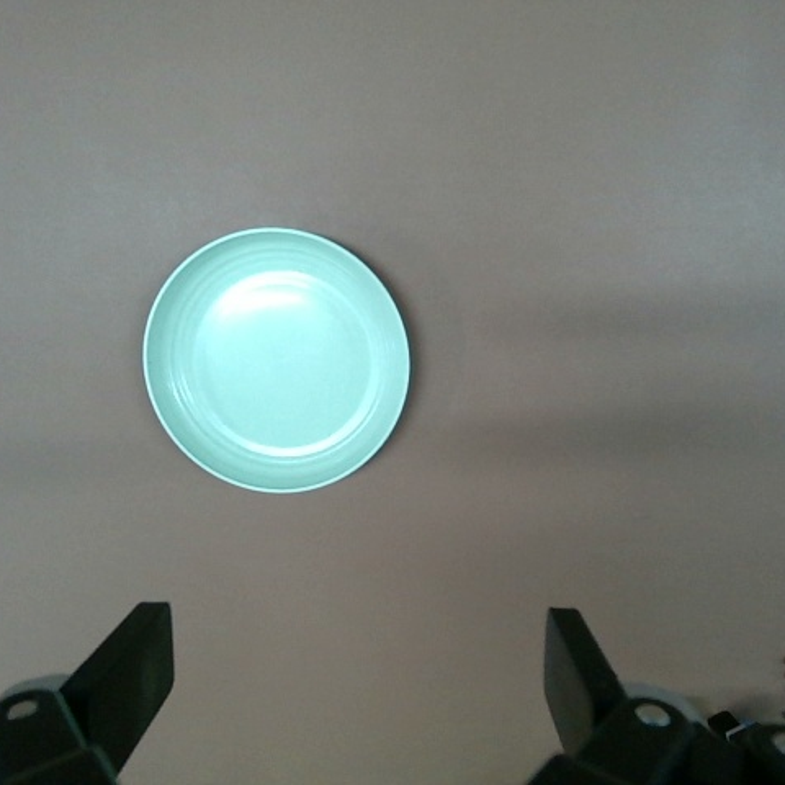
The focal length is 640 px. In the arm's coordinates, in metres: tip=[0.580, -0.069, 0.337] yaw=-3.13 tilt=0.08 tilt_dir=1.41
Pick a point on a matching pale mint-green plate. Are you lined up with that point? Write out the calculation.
Matching pale mint-green plate: pixel (277, 352)
Going straight down, the gripper lands at: (393, 412)
Gap right in the image ≈ -0.088 m
Gap up in the image ≈ 0.045 m
Image right, in the arm's axes = (cos(yaw), sin(yaw)) = (cos(-3.13), sin(-3.13)) = (-1.000, -0.012)
Image up, in the arm's axes = (-sin(yaw), cos(yaw)) = (0.012, -1.000)
Move = gap right × image right + gap up × image up = -0.088 × (-1.000, -0.012) + 0.045 × (0.012, -1.000) = (0.089, -0.044) m
Goal = tip + move = (0.580, -0.069) + (0.089, -0.044) = (0.669, -0.113) m
Distance to move = √(0.089² + (-0.044)²) = 0.099 m
Lined up (within 0.02 m)? 0.099 ≥ 0.02, so no
